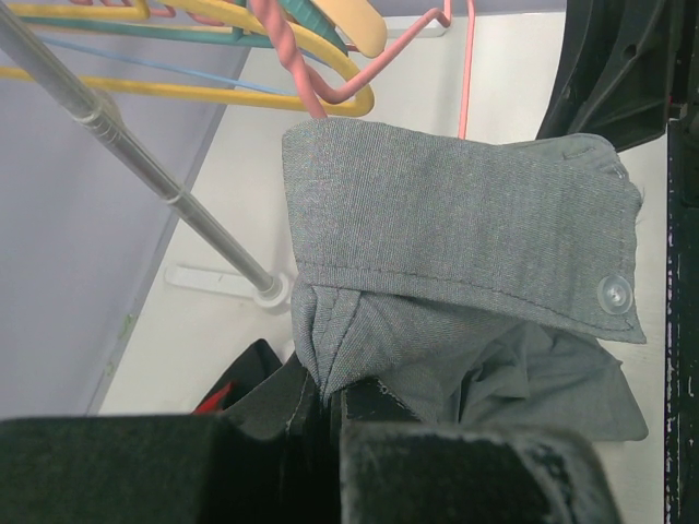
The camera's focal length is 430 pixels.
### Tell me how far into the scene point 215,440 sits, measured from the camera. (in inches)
1.4

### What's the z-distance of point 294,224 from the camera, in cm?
10.6

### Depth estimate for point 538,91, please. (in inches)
25.0

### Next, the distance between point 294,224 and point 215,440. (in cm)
7.6

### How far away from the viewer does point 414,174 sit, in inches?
4.0

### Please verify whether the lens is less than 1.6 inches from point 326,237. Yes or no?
no

